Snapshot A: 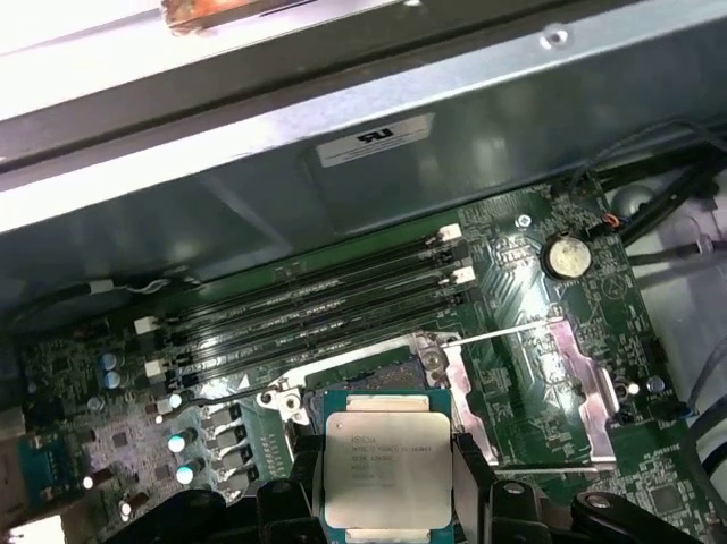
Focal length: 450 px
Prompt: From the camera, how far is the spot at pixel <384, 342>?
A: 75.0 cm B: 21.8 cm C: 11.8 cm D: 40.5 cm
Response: B: 21.8 cm

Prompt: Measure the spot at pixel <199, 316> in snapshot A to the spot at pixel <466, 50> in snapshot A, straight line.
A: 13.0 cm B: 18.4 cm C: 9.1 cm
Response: B: 18.4 cm

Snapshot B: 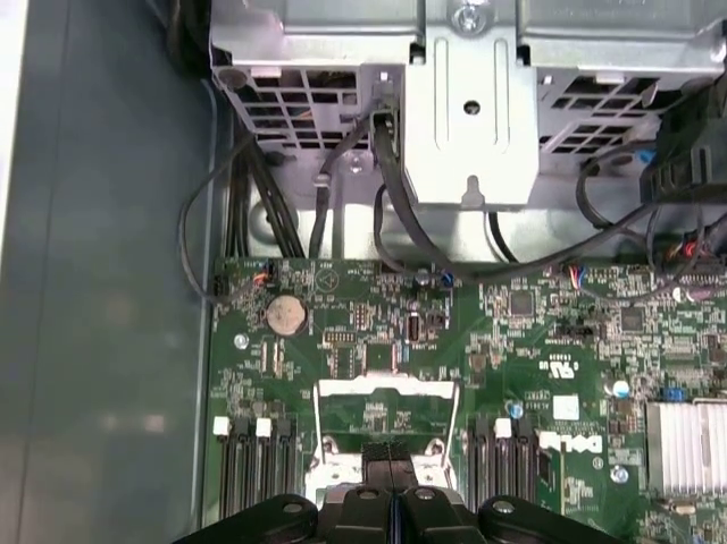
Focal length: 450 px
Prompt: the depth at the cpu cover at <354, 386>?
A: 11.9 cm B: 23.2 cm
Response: B: 23.2 cm

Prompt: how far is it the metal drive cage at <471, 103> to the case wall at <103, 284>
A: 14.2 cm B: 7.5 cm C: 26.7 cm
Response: A: 14.2 cm

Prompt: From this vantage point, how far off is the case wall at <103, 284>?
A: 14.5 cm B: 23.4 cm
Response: A: 14.5 cm

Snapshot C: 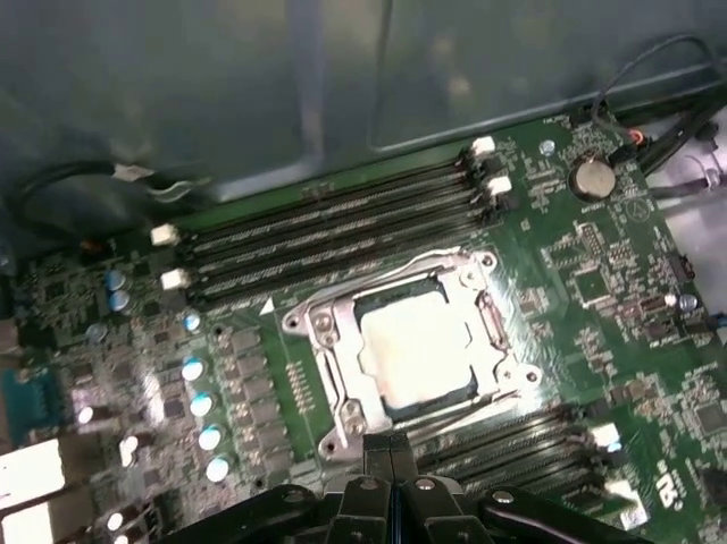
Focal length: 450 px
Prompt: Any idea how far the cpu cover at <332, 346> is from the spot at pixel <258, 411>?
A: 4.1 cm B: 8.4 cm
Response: A: 4.1 cm

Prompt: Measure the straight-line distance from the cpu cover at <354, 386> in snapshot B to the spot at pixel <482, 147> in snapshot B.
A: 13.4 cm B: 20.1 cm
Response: A: 13.4 cm

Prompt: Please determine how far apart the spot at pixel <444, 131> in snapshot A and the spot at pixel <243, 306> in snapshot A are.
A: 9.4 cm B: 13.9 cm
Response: B: 13.9 cm

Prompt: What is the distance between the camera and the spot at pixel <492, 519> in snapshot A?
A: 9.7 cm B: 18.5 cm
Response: A: 9.7 cm

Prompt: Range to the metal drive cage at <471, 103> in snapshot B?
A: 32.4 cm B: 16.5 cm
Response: B: 16.5 cm

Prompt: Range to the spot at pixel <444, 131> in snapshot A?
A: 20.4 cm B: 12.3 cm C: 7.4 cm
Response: B: 12.3 cm

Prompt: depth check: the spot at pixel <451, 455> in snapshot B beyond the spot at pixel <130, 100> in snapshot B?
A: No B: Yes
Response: B: Yes

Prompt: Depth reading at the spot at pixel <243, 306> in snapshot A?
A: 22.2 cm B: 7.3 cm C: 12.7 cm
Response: A: 22.2 cm

